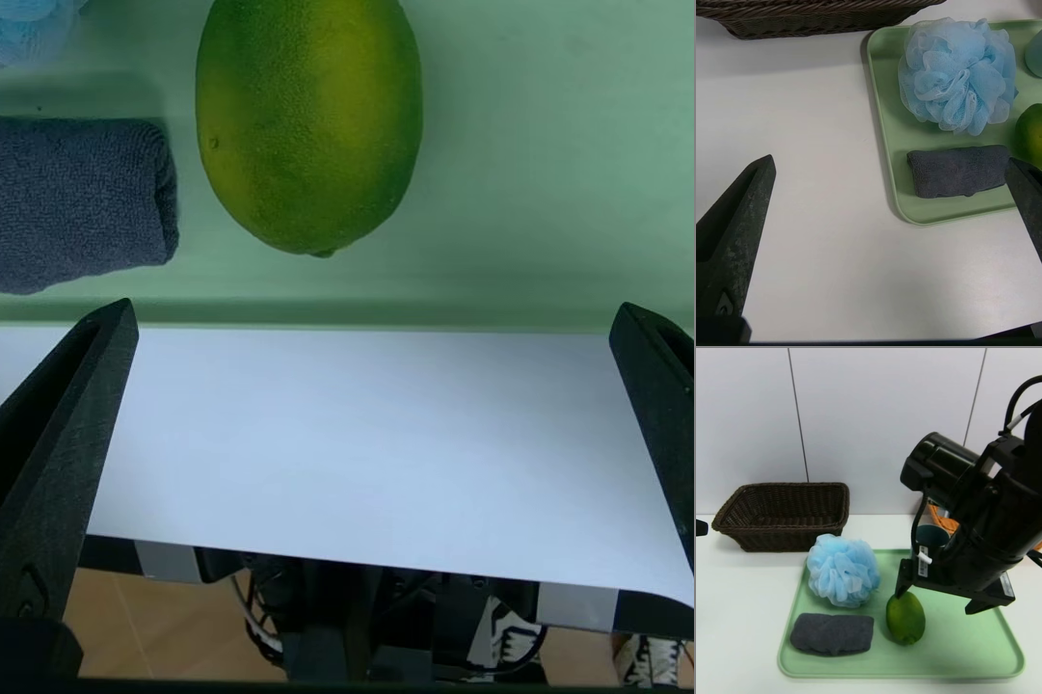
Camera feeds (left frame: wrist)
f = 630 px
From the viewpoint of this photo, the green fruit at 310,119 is 15.8 cm away.
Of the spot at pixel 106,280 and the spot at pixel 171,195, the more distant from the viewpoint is the spot at pixel 106,280.
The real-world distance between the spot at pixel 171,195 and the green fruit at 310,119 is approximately 7.6 cm.
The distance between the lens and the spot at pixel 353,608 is 38.3 cm.
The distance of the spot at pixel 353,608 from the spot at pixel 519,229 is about 26.5 cm.
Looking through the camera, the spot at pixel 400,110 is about 16.4 cm away.
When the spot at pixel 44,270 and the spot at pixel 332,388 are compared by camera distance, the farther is the spot at pixel 332,388.
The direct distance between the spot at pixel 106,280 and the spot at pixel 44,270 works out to 5.1 cm.
